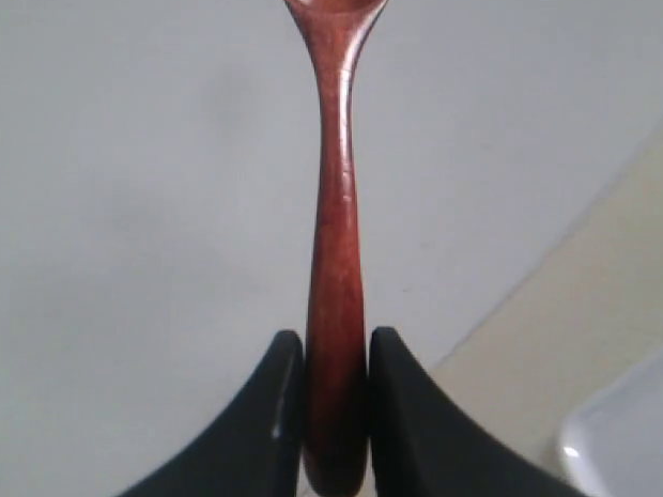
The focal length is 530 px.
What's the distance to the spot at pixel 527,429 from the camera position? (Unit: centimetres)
44.6 centimetres.
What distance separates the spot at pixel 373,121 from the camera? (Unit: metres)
0.400 metres.
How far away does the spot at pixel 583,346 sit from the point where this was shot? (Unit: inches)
17.8 inches.
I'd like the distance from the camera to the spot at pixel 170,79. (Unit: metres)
0.356 metres.
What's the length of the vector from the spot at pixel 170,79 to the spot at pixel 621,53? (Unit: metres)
0.344 metres.
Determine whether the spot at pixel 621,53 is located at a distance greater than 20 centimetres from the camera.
Yes.
